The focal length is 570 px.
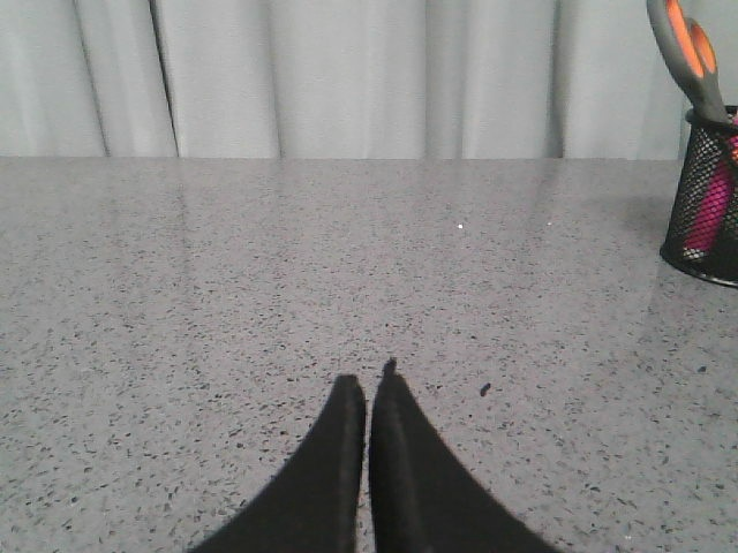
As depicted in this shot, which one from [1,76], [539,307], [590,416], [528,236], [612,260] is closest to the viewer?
[590,416]

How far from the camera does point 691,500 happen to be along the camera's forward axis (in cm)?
20.3

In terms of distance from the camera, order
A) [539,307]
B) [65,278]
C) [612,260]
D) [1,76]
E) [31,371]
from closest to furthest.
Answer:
1. [31,371]
2. [539,307]
3. [65,278]
4. [612,260]
5. [1,76]

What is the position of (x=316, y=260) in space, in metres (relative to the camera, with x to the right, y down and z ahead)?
(-0.036, 0.005, 0.381)

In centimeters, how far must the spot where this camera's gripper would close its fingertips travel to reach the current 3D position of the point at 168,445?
14.0

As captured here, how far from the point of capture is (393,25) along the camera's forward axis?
559mm

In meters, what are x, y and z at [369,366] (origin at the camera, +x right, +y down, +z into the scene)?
(0.000, 0.054, 0.272)

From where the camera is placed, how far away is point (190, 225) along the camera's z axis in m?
0.44

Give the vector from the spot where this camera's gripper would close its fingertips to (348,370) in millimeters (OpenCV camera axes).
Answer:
(-10, 22, 153)

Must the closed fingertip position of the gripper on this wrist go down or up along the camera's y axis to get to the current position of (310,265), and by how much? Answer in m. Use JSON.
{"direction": "up", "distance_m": 0.025}

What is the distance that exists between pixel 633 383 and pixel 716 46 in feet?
1.75

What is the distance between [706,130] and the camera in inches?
13.69

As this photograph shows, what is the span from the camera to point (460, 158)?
0.64 meters

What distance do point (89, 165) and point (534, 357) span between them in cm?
49.7

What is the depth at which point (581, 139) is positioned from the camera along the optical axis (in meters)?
0.64

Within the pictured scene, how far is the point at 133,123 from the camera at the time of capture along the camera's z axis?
1.959 feet

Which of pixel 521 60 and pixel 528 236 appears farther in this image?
pixel 521 60

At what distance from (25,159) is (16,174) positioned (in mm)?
55

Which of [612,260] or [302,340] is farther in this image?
[612,260]

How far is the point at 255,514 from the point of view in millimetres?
67

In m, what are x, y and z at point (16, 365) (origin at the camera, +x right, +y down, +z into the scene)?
(-0.167, 0.053, 0.271)

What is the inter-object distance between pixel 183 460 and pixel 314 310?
11.9 centimetres

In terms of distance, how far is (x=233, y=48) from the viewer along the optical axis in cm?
56.4

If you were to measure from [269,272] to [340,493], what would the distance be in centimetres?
29.8

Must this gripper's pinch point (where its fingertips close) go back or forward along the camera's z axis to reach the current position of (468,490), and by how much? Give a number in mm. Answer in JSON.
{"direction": "back", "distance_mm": 42}

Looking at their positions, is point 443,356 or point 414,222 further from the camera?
point 414,222

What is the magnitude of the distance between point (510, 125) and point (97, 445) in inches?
20.56
